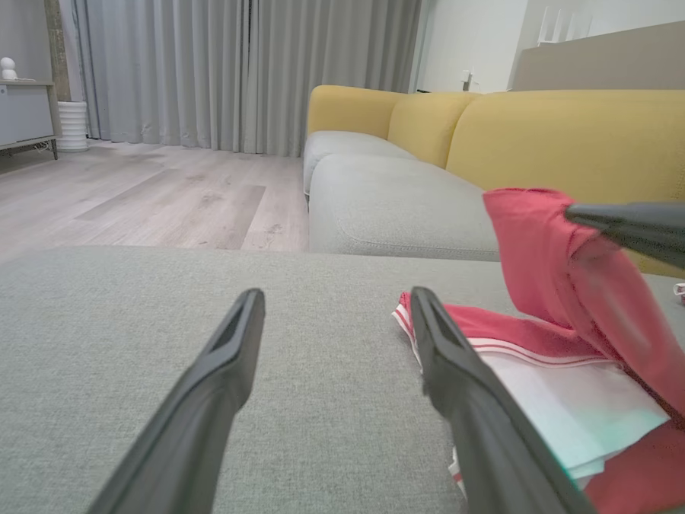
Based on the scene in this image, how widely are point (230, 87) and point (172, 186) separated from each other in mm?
1724

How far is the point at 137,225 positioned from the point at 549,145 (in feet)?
4.967

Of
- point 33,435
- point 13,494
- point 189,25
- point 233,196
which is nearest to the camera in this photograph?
point 13,494

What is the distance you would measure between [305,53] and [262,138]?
84.7 centimetres

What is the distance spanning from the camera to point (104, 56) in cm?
319.9

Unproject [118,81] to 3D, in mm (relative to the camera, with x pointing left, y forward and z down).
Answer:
(2009, 3283, -1581)

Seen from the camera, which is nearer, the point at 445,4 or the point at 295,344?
the point at 295,344

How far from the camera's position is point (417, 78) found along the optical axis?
3.309 metres

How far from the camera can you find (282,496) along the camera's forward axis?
0.609 feet

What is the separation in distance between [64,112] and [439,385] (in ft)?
11.189

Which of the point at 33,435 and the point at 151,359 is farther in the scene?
the point at 151,359

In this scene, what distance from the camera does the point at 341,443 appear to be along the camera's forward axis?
217mm

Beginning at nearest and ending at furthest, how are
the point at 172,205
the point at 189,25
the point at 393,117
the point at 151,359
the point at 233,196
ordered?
the point at 151,359
the point at 172,205
the point at 233,196
the point at 393,117
the point at 189,25

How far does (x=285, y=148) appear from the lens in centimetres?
365.6

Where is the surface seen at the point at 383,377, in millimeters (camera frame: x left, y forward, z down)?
(-30, 269, 88)

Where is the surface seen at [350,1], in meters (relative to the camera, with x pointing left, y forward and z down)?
(-0.069, 3.272, -2.227)

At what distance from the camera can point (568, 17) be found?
5.571ft

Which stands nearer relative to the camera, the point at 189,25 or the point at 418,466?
the point at 418,466

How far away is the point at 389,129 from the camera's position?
2.762 metres

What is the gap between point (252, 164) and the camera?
118.99 inches

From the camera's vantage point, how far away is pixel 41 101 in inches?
89.37

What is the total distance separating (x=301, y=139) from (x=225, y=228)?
2289 mm

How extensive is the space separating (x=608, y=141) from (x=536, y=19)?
1.258 meters
